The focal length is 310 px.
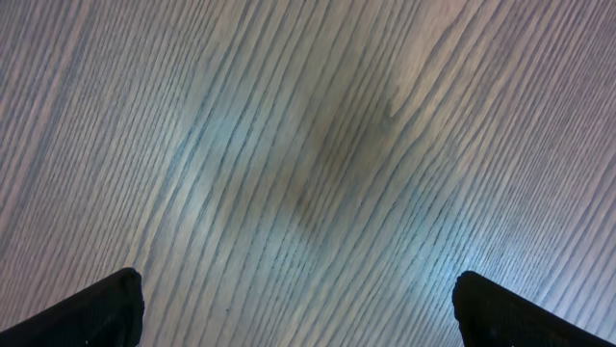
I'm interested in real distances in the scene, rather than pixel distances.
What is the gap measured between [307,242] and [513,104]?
171mm

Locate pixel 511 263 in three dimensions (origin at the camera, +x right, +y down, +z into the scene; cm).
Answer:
(15.1, 6.7, 22.6)

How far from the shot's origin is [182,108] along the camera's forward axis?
0.206m

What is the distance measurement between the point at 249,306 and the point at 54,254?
0.141 m

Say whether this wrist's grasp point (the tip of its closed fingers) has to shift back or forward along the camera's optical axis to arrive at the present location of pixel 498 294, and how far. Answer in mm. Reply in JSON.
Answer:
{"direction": "back", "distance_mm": 19}

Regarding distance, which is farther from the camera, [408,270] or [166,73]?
[408,270]

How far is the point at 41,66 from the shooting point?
201 millimetres

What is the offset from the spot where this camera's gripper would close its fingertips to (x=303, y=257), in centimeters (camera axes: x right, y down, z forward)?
(-0.1, 2.5, 12.6)

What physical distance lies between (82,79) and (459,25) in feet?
0.823

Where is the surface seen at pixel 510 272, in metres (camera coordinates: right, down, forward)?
(0.151, 0.073, 0.227)

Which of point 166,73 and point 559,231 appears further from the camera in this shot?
point 559,231

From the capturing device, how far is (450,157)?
0.215 metres

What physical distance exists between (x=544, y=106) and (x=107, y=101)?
29.6cm

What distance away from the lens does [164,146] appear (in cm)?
20.9

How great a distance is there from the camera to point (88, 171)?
0.687 ft

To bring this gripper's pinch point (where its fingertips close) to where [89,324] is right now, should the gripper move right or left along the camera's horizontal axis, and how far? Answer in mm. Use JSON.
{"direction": "left", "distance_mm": 49}

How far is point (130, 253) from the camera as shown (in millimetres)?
217

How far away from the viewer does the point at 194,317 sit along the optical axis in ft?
0.734

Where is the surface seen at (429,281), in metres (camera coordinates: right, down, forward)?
(0.090, 0.080, 0.226)

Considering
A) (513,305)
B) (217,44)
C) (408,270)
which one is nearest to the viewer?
(513,305)

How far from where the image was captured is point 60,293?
21.9 cm

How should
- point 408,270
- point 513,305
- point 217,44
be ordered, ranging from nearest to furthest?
1. point 513,305
2. point 217,44
3. point 408,270

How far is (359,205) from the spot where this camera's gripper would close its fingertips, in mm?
129

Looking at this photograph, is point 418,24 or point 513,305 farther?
point 418,24

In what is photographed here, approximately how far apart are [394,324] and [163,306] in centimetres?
16.8

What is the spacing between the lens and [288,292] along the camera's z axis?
223 millimetres

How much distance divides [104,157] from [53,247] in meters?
0.074
